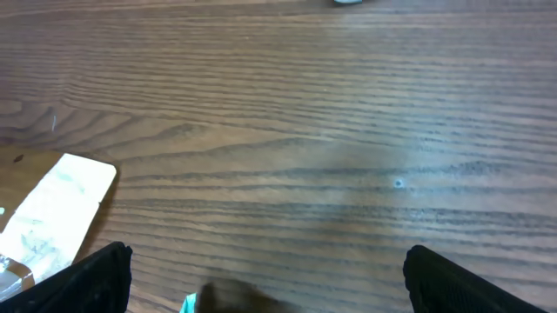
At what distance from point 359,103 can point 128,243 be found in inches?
7.28

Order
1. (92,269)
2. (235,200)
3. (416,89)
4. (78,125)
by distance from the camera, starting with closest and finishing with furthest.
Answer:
(92,269) < (416,89) < (235,200) < (78,125)

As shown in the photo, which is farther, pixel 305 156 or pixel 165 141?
pixel 165 141

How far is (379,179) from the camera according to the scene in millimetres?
157

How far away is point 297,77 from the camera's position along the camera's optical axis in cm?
18.1

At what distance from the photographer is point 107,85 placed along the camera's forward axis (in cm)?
23.0

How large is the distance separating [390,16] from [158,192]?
0.623ft

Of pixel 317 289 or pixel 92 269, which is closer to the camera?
pixel 92 269

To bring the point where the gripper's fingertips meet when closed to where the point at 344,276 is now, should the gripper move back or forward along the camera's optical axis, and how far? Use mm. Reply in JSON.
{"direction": "forward", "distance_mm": 61}

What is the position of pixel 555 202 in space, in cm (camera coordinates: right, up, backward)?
(13.2, -2.2, -13.3)

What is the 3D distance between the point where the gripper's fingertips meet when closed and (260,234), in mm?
80

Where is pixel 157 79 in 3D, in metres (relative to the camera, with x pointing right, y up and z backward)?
(-0.091, 0.058, -0.215)

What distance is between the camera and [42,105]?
250 millimetres

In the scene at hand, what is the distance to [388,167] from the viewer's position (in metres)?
0.157

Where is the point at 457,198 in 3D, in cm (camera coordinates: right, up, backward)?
(9.4, -2.3, -14.5)

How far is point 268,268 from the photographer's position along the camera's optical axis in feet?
0.554

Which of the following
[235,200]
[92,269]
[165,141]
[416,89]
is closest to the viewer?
[92,269]

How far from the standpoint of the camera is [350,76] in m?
0.171

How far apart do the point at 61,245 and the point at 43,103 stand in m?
0.137

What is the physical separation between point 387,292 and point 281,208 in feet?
0.239

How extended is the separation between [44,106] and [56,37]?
2.59 inches

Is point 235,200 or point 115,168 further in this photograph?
point 115,168

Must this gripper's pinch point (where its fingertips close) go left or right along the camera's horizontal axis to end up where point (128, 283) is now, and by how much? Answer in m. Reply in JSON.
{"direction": "left", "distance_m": 0.050}

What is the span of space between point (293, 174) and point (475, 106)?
0.105 m

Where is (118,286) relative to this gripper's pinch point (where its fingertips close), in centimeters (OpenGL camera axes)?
(-4.9, -0.6, 0.7)

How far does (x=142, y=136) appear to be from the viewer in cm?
21.1

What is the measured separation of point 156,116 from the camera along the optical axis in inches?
8.27
